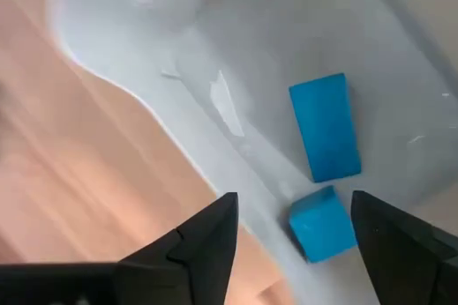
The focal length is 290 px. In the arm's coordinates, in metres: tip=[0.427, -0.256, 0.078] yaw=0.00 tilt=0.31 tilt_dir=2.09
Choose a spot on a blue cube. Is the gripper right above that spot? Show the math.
Blue cube: pixel (321, 227)
Where the gripper would land: (306, 172)
Gap right in the image ≈ 0.010 m
Gap up in the image ≈ -0.026 m
Image right, in the arm's axes = (cos(yaw), sin(yaw)) = (cos(0.00), sin(0.00)) = (1.000, 0.000)
Image up, in the arm's axes = (-sin(yaw), cos(yaw)) = (0.000, 1.000)
Move = gap right × image right + gap up × image up = 0.010 × (1.000, 0.000) + (-0.026) × (0.000, 1.000) = (0.010, -0.026) m
Target = tip + move = (0.427, -0.256) + (0.010, -0.026) = (0.437, -0.282) m
Distance to move = √(0.010² + (-0.026)²) = 0.028 m
Lined up (within 0.02 m)? 0.028 ≥ 0.02, so no
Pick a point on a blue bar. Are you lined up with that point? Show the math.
Blue bar: pixel (326, 127)
Where the gripper would land: (306, 172)
Gap right in the image ≈ 0.011 m
Gap up in the image ≈ 0.029 m
Image right, in the arm's axes = (cos(yaw), sin(yaw)) = (cos(0.00), sin(0.00)) = (1.000, 0.000)
Image up, in the arm's axes = (-sin(yaw), cos(yaw)) = (0.000, 1.000)
Move = gap right × image right + gap up × image up = 0.011 × (1.000, 0.000) + 0.029 × (0.000, 1.000) = (0.011, 0.029) m
Target = tip + move = (0.427, -0.256) + (0.011, 0.029) = (0.438, -0.227) m
Distance to move = √(0.011² + 0.029²) = 0.031 m
Lined up (within 0.02 m)? 0.031 ≥ 0.02, so no
